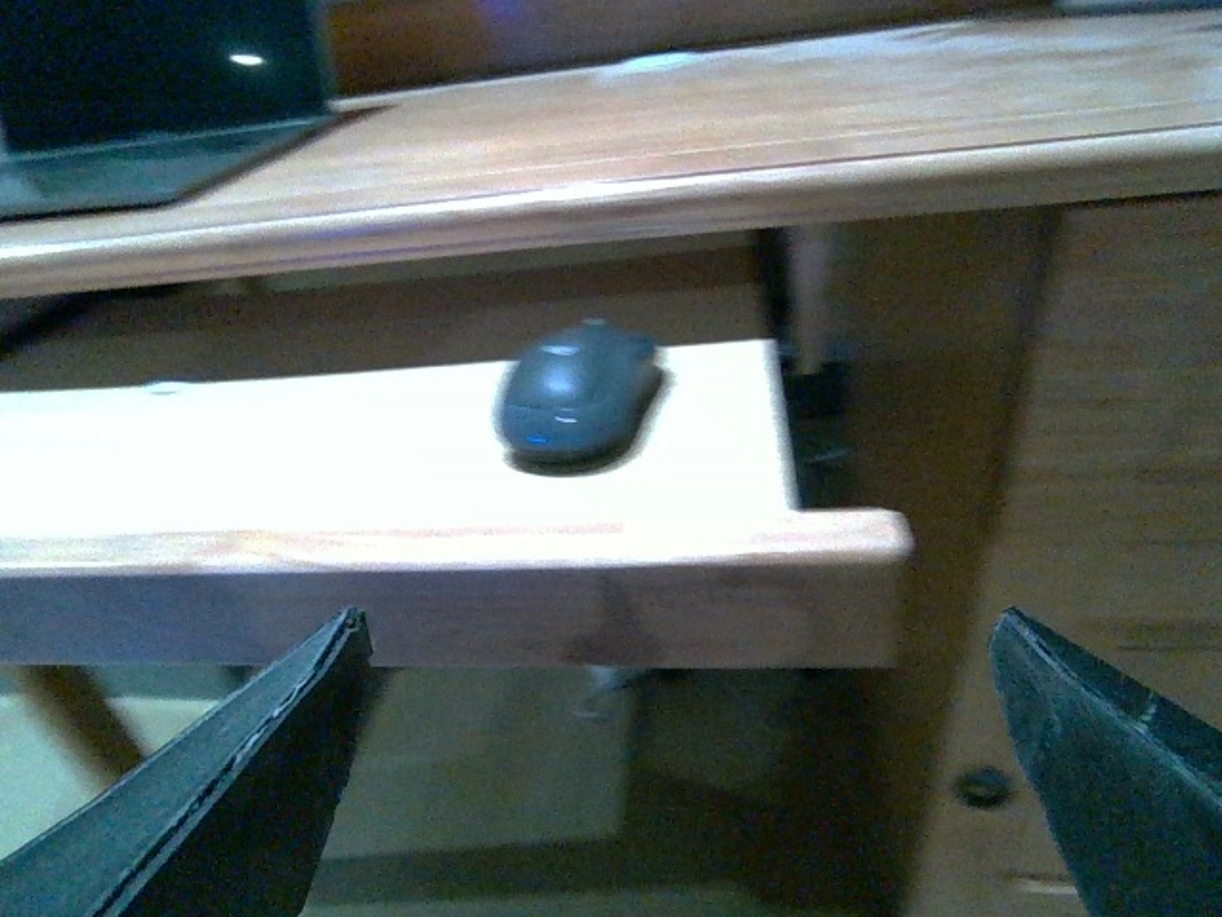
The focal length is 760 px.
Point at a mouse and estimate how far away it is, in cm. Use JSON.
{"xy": [579, 392], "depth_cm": 29.1}
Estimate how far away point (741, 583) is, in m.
0.229
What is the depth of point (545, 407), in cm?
28.9
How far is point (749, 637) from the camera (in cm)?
23.8
